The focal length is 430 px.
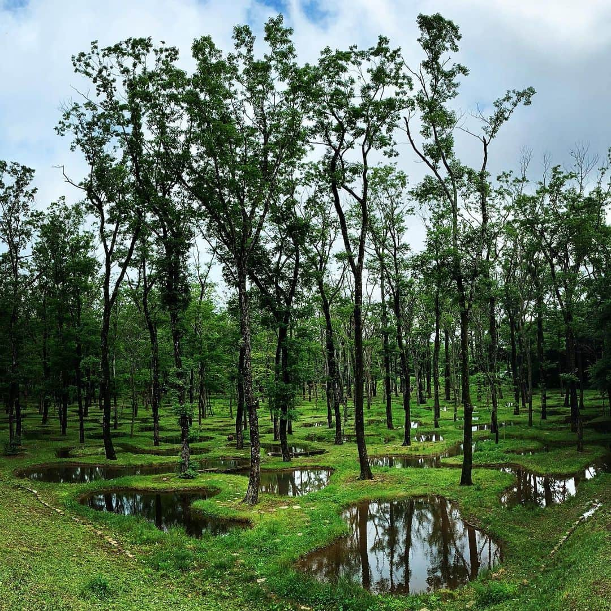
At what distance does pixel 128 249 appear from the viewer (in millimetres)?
31703

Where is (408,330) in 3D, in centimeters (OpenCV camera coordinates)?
(1237, 295, 5150)

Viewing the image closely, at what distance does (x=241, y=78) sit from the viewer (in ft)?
67.6

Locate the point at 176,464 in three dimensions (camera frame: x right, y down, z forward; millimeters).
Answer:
(-8555, 10547, 28578)

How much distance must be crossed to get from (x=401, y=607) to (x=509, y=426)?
32.0 metres

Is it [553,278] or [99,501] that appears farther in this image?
[553,278]

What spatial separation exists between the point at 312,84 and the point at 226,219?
7944 mm

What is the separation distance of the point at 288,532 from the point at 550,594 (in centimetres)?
824

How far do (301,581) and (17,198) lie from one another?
3247 centimetres

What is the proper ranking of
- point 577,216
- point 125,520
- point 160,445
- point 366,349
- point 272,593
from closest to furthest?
1. point 272,593
2. point 125,520
3. point 577,216
4. point 160,445
5. point 366,349

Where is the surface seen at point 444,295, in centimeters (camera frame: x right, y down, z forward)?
(736, -52, 2269)

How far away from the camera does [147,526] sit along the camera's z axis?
1547 centimetres

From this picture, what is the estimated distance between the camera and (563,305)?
99.0 feet

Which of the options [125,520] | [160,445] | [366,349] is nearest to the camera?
[125,520]

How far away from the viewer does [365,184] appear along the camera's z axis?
22.3m

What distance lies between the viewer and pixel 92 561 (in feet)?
38.7

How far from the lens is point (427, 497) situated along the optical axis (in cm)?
1962

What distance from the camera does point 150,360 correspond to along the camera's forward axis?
48.9 m

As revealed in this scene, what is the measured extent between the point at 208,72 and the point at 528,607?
21961mm

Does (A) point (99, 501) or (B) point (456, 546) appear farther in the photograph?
(A) point (99, 501)

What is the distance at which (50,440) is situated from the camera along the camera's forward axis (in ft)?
118

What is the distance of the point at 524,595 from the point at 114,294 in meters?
26.3

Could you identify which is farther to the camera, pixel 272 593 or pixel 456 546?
pixel 456 546
